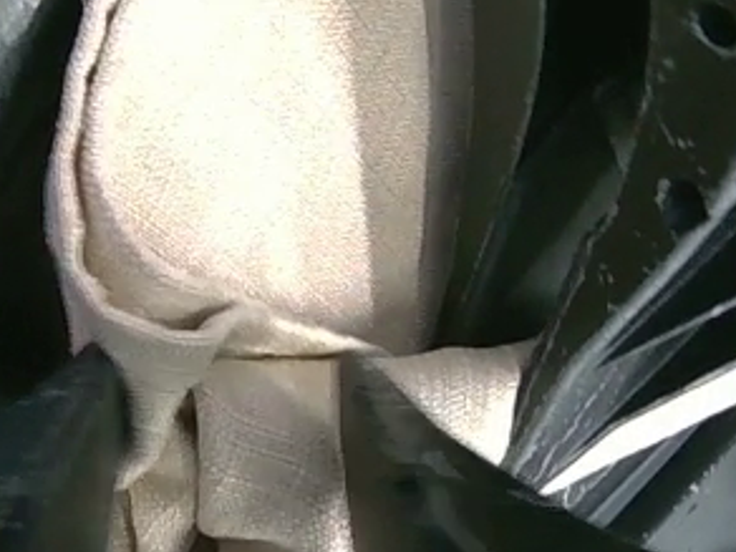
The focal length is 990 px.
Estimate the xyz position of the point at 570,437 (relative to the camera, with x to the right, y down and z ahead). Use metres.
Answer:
(0.040, 0.032, 0.202)

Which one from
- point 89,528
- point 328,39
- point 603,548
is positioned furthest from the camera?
point 328,39

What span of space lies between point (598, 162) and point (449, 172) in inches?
1.15

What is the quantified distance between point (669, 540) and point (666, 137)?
0.818 ft

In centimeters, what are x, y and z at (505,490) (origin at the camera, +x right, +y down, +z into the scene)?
(1.3, 2.0, 9.5)

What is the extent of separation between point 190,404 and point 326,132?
5.6 centimetres

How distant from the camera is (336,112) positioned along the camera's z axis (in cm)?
18.0

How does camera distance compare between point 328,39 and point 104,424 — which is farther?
point 328,39

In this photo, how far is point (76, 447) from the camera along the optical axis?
10.0cm

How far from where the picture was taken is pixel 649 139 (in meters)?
0.157

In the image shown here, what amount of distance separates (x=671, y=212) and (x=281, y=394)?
0.069m

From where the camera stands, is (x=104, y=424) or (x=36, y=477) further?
(x=104, y=424)

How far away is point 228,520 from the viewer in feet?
0.516

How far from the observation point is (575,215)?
203 millimetres

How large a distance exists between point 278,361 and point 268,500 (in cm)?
2.3

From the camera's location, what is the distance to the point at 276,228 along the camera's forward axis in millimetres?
174

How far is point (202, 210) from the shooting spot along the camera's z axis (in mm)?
159

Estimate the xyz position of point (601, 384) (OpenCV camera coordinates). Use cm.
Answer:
(4.4, 2.1, 19.6)

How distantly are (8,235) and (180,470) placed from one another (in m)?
0.048

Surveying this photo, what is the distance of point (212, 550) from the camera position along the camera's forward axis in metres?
0.164

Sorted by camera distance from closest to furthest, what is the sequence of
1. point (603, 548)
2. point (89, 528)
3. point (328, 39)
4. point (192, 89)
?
point (603, 548) → point (89, 528) → point (192, 89) → point (328, 39)

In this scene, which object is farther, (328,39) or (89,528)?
(328,39)

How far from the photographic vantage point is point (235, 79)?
160 millimetres
